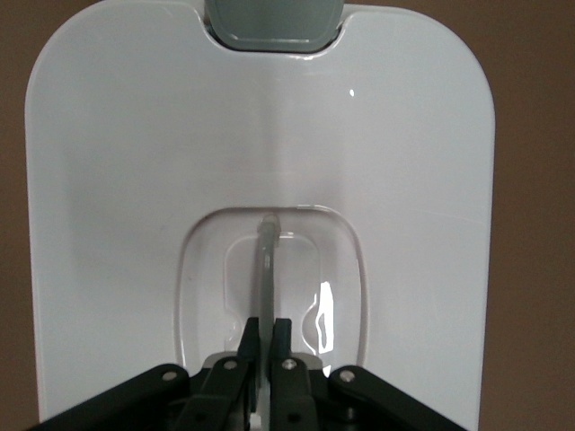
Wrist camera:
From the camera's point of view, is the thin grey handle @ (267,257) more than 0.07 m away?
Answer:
Yes.
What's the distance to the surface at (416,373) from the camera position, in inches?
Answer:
Somewhere near 7.2 in.
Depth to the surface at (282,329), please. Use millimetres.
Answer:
The camera is 148 mm from the surface at (282,329).
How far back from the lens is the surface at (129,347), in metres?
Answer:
Its depth is about 0.175 m.
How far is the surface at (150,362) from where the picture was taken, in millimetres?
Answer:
Somewhere near 178 mm.
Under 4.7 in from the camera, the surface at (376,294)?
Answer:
No.
